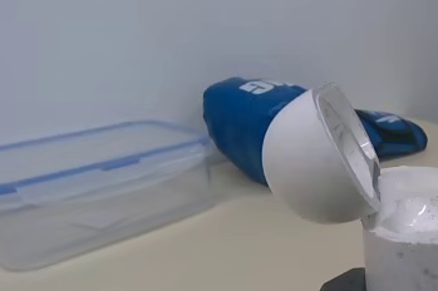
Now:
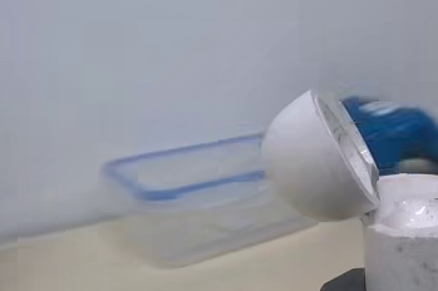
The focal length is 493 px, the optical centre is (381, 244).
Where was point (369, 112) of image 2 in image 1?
[250, 91]
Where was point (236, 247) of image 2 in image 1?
[105, 244]
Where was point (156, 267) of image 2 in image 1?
[7, 273]
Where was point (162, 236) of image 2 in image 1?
[12, 237]
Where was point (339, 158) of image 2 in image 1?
moved
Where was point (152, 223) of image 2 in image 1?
out of view
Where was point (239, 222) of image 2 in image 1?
[105, 217]
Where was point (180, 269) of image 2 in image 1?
[36, 272]
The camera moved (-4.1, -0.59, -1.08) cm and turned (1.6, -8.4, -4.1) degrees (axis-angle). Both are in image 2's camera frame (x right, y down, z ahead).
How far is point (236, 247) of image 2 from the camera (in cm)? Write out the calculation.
In image 1: (105, 244)
Lens distortion: too large to triangulate
Estimated depth ≈ 48.9 cm
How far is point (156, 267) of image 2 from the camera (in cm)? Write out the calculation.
In image 1: (7, 273)
Lens distortion: too large to triangulate
Estimated depth ≈ 45.4 cm
